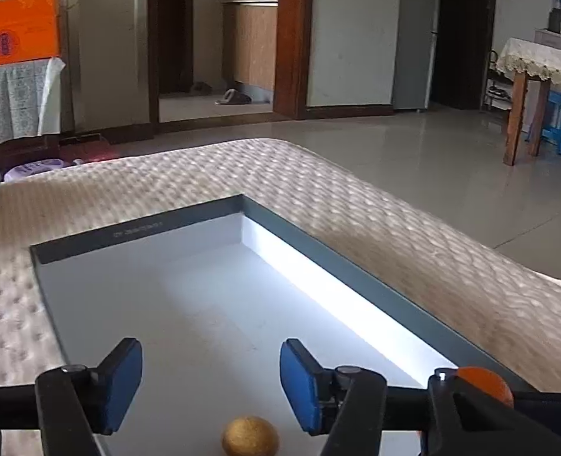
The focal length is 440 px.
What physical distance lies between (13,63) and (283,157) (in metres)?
1.357

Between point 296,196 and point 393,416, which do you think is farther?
point 296,196

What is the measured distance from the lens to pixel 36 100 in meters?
1.437

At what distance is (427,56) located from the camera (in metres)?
3.228

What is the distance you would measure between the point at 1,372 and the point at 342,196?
368 mm

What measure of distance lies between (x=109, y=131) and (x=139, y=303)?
197.1cm

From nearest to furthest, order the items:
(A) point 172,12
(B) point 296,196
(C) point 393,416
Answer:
(C) point 393,416
(B) point 296,196
(A) point 172,12

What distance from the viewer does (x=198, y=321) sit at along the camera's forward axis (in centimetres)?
26.7

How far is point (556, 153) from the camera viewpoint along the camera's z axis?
288.4 cm

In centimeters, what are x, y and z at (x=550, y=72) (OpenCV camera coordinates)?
(147.7, -82.5, 192.3)

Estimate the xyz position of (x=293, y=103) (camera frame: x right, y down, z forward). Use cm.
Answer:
(9.4, -78.8, 271.2)

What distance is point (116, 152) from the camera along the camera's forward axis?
72.61 inches

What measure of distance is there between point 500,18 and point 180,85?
10.282ft

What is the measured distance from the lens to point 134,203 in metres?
0.415

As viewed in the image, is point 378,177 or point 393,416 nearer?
point 393,416

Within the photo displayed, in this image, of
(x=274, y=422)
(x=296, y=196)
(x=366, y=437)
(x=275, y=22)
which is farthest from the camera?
(x=275, y=22)

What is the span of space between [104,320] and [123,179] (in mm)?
251

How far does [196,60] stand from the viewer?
3.383m

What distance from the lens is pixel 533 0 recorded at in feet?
10.446

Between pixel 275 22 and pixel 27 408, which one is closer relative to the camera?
pixel 27 408

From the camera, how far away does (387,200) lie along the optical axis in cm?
46.6

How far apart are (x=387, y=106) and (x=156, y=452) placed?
328.0 cm

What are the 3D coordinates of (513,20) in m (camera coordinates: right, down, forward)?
(2.311, -1.963, 3.443)
